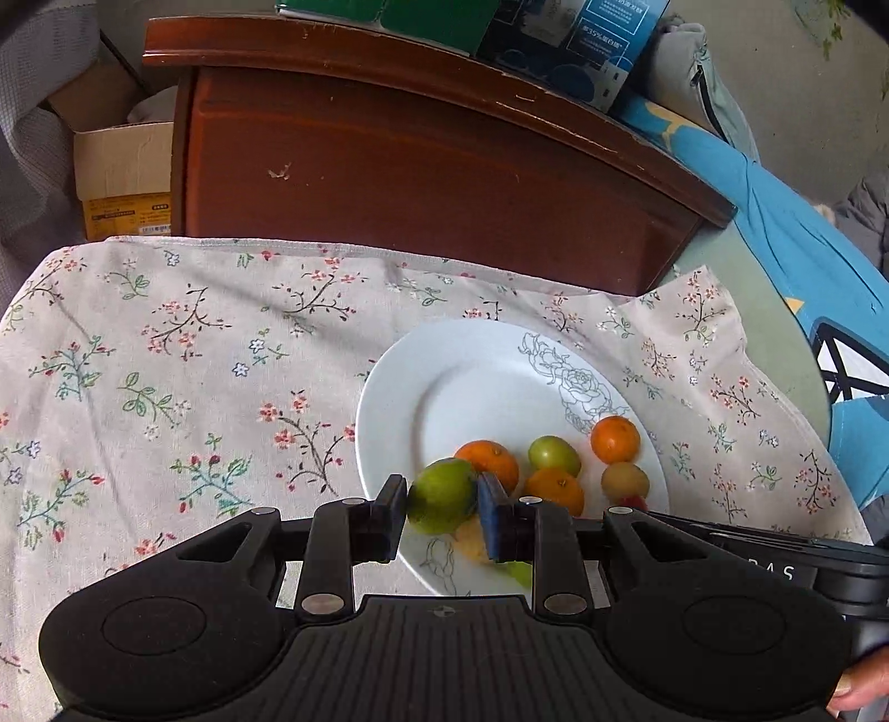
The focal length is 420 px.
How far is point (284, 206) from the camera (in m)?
0.237
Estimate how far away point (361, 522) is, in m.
0.106
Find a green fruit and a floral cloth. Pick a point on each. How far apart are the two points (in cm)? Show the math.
Green fruit: at (442, 495), depth ≈ 15.1 cm
Floral cloth: at (167, 361), depth ≈ 18.8 cm
Offset across the image ≈ 15.9 cm
Depth offset = 18.8 − 15.1 = 3.7 cm
Total distance = √(offset across the image² + depth offset²) = √(15.9² + 3.7²) = 16.3 cm
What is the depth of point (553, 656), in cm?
4.7
